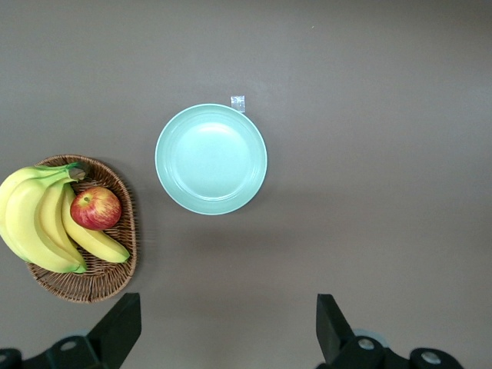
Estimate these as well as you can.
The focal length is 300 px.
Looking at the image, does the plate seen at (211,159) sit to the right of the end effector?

no

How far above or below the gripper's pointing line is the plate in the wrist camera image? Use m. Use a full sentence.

Viewed through the wrist-mounted camera, the plate is displaced vertically from the gripper's boresight by 0.080 m up.

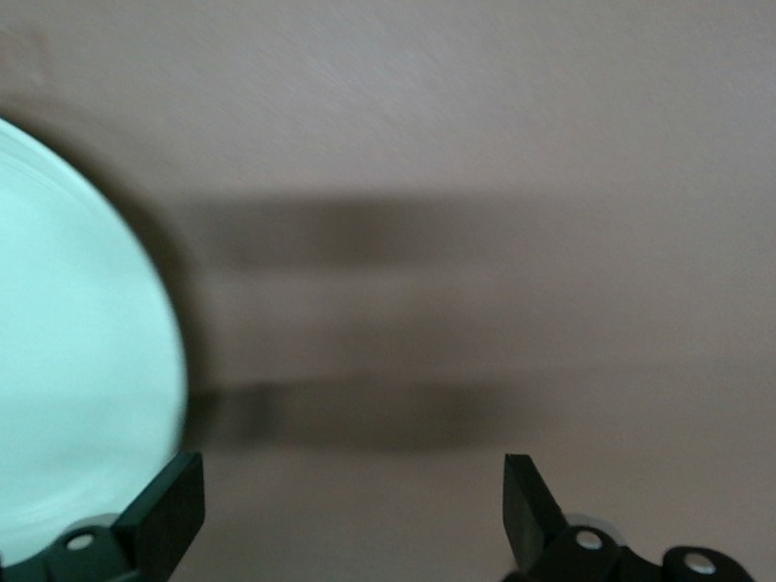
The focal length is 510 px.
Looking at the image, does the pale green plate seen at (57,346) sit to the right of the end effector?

no

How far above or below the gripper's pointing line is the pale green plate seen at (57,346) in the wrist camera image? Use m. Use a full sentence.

Viewed through the wrist-mounted camera, the pale green plate seen at (57,346) is displaced vertically from the gripper's boresight by 0.030 m up.

